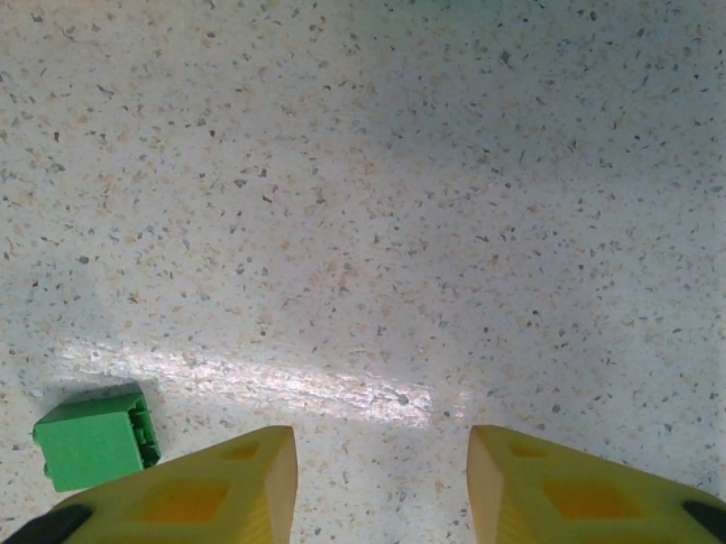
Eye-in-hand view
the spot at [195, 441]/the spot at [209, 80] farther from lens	The spot at [195, 441]
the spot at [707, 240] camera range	200 millimetres
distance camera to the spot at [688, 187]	196 millimetres
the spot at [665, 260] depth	202 millimetres
